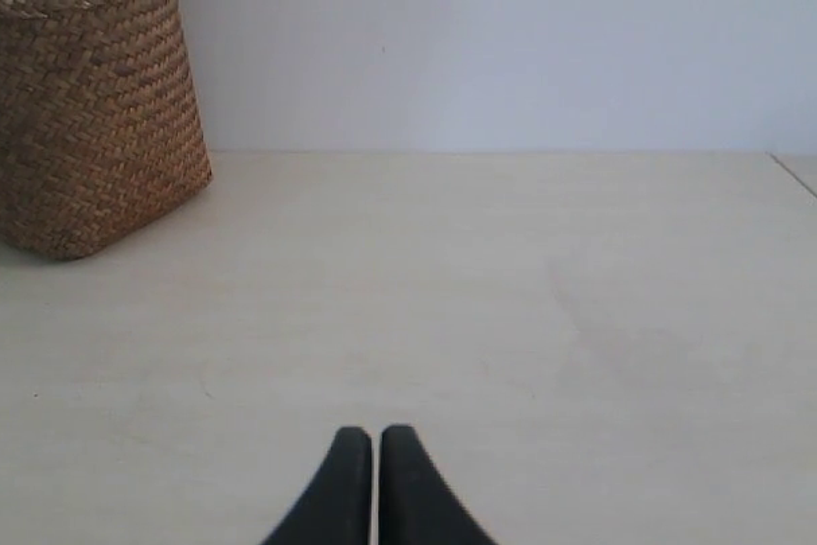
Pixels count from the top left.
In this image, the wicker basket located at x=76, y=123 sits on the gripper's left.
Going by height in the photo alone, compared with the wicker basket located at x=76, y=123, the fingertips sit lower.
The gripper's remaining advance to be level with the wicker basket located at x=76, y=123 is 35.7 cm.
